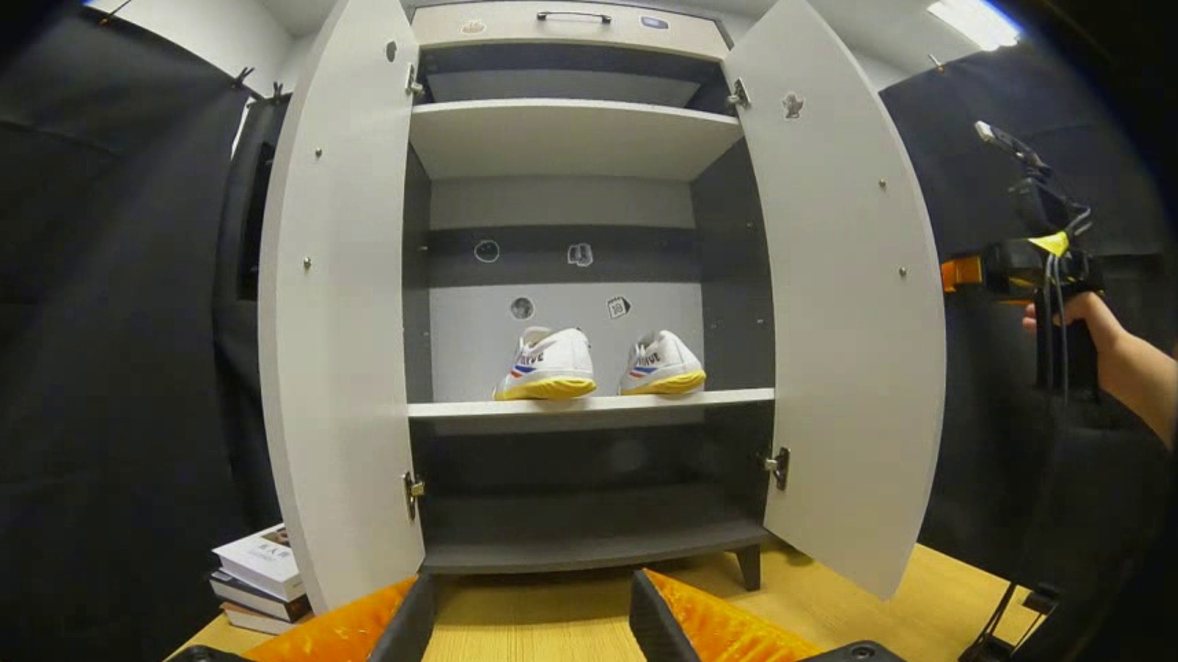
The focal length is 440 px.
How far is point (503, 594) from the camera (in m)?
0.60
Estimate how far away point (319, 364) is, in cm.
29.7
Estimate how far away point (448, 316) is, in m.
0.76
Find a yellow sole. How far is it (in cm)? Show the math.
Location: (557, 386)
Endpoints: (510, 389), (594, 387)
Size in pixels = sqrt((594 - 510)^2 + (389 - 387)^2) = 84 px
True size ≈ 9.9 cm
Depth = focal length * true size / size in pixels = 440 * 9.9 / 84 = 51.9 cm
